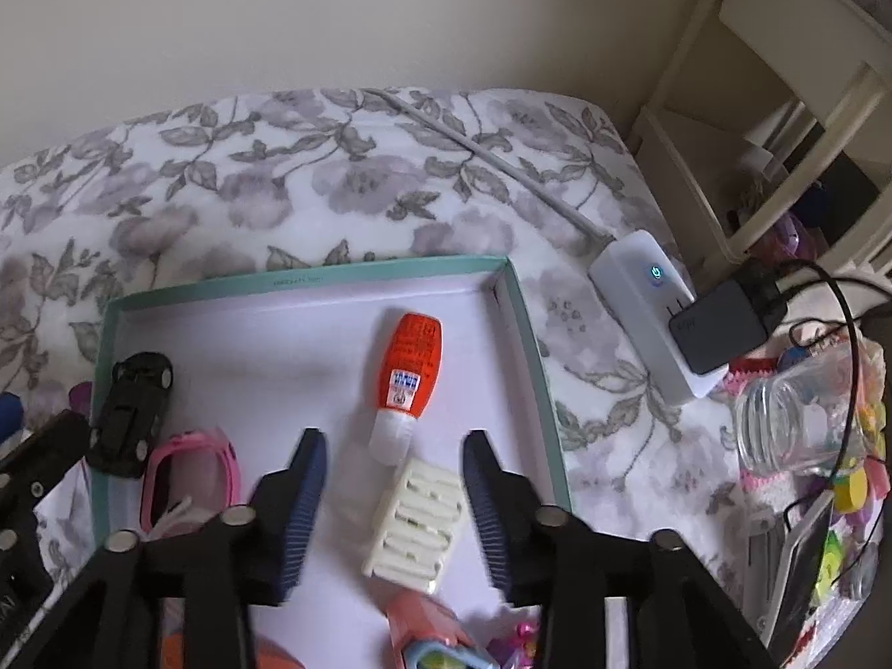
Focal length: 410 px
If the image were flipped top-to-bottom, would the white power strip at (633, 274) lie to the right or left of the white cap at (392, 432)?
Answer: Right.
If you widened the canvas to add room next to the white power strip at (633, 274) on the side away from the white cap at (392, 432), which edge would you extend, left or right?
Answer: Right.
